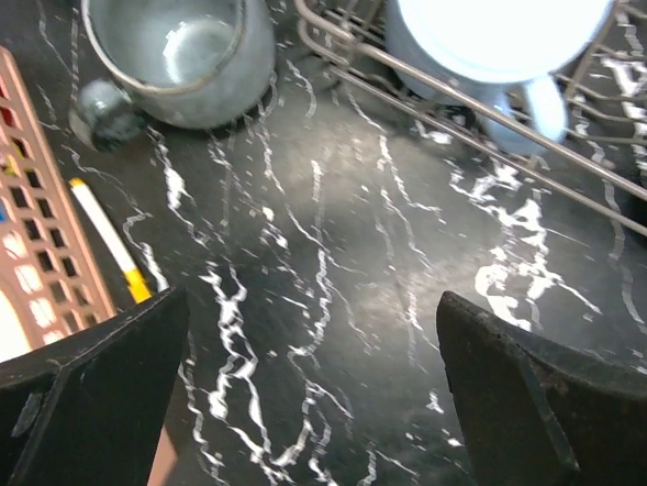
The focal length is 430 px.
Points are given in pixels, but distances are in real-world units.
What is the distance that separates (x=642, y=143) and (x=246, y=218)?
27.8 cm

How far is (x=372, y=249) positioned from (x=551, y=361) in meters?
0.223

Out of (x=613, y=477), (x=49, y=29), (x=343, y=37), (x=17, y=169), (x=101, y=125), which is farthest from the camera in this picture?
(x=49, y=29)

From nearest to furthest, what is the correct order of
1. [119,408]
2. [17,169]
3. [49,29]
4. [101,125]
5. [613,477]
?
[613,477]
[119,408]
[101,125]
[17,169]
[49,29]

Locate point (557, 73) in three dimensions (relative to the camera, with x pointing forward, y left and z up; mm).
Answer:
(292, -159, 116)

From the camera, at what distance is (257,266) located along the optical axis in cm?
30.6

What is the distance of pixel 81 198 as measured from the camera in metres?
0.293

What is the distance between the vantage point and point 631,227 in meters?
0.267

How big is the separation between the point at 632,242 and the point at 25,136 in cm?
42.3

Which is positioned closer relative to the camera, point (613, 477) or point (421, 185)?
point (613, 477)

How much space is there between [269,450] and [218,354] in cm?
8.3

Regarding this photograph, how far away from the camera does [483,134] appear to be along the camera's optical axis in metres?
0.297

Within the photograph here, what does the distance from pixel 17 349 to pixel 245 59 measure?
0.194 metres

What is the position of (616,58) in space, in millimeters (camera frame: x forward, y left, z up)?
(292, -199, 125)

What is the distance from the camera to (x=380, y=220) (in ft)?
0.995

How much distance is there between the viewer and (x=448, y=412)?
1.045ft

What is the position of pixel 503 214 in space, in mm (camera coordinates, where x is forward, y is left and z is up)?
(303, -126, 20)

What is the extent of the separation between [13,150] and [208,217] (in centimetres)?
12.6

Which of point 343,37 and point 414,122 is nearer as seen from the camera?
point 343,37

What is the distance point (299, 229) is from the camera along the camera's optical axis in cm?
30.4

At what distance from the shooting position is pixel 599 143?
298mm

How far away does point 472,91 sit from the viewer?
8.97 inches

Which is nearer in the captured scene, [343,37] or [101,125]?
[343,37]
